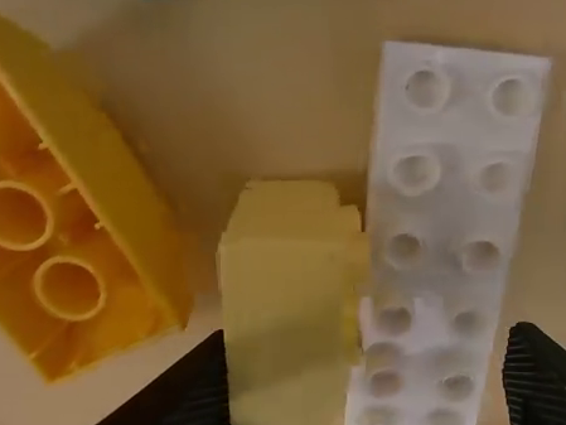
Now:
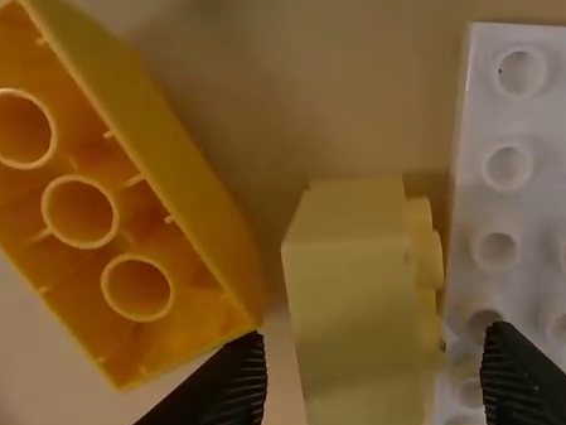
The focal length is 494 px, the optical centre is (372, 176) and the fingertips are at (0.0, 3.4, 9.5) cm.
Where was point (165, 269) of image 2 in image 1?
[96, 271]
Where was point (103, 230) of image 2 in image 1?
[37, 233]
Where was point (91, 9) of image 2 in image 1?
[24, 21]
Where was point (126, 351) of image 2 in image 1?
[58, 347]
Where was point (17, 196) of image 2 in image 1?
out of view
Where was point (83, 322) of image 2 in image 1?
[14, 319]
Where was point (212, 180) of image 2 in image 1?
[144, 184]
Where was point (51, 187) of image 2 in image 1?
out of view
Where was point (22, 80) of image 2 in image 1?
out of view
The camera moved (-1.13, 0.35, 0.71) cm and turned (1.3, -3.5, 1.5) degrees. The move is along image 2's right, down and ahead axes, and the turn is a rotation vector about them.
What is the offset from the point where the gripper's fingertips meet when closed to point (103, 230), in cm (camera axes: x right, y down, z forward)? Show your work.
Match in image 1: (37, 233)
Lens distortion: too large to triangulate
Estimated depth ≈ 8.5 cm
Right of the camera = (x - centre x) * depth / focal length = (103 - 372) * 8.5 / 494 = -4.6 cm
Down from the camera = (y - centre y) * depth / focal length = (230 - 176) * 8.5 / 494 = 0.9 cm
From the fingertips = (right, down, depth) - fingertips = (-4.6, 0.9, 8.5) - (0.0, 3.4, 9.5) = (-4.6, -2.5, -1.0) cm
Would the fingertips close on that exact spot? no
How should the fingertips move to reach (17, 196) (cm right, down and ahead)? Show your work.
Match in image 1: out of view, so can't triangulate
Estimated depth ≈ 8.3 cm
Right of the camera = (x - centre x) * depth / focal length = (17 - 372) * 8.3 / 494 = -6.0 cm
Down from the camera = (y - centre y) * depth / focal length = (196 - 176) * 8.3 / 494 = 0.3 cm
From the fingertips = (right, down, depth) - fingertips = (-6.0, 0.3, 8.3) - (0.0, 3.4, 9.5) = (-6.0, -3.1, -1.2) cm
Would the fingertips close on that exact spot? no
